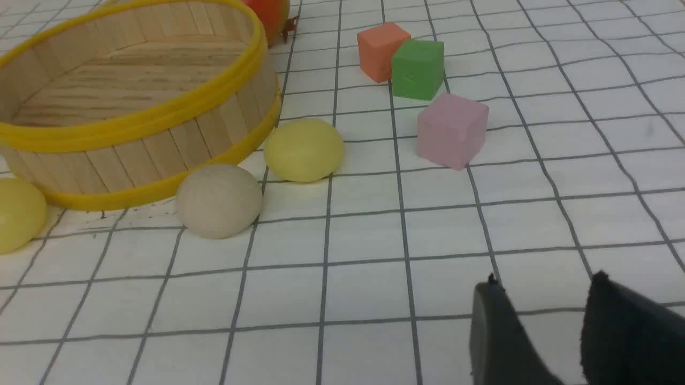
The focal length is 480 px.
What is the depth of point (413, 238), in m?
0.288
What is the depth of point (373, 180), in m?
0.329
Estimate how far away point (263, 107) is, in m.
0.373
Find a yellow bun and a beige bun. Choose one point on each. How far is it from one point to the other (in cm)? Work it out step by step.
Yellow bun: pixel (304, 150), depth ≈ 31.7 cm
Beige bun: pixel (218, 201), depth ≈ 29.1 cm
Offset in the image plane ≈ 5.9 cm
Depth offset = 31.7 - 29.1 = 2.6 cm
Distance = √(offset in the image plane² + depth offset²) = √(5.9² + 2.6²) = 6.4 cm
